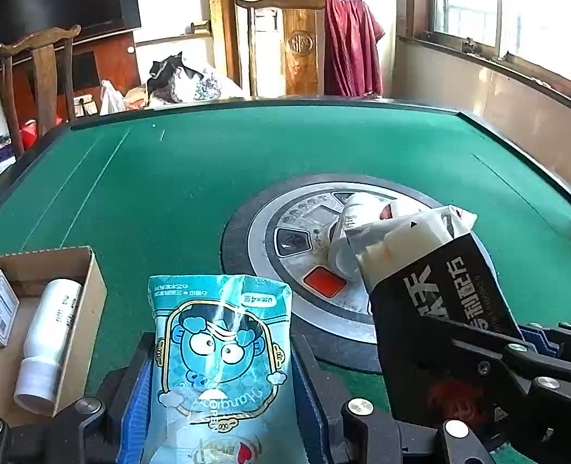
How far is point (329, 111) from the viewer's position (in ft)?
1.848

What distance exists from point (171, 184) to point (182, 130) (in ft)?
0.582

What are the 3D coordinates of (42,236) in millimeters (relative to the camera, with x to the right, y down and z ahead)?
(-230, -1, 261)

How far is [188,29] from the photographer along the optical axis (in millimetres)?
1804

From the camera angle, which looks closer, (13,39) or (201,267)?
(201,267)

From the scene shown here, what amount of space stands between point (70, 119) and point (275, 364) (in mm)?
1275

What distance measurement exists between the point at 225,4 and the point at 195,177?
1918 millimetres

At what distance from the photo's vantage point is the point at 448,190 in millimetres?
354

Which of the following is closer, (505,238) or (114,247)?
(114,247)

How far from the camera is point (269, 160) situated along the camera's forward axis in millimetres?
386

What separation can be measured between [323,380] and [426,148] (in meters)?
0.447

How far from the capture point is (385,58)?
1.766 metres

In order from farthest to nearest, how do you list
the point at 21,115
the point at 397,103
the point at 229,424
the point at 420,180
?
the point at 21,115
the point at 397,103
the point at 420,180
the point at 229,424

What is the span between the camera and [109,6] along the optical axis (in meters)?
1.468

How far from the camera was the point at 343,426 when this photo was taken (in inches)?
2.89

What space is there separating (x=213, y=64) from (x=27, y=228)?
201.1 centimetres

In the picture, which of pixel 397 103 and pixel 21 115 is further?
pixel 21 115

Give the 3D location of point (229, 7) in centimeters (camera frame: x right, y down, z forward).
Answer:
(-27.1, -138.7, 171.7)

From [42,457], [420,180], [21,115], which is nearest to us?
[42,457]

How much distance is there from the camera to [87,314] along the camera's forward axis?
16.1 centimetres

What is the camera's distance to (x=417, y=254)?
0.140 m

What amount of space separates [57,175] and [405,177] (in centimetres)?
43.5

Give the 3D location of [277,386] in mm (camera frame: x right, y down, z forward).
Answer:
(-1, 48, 98)
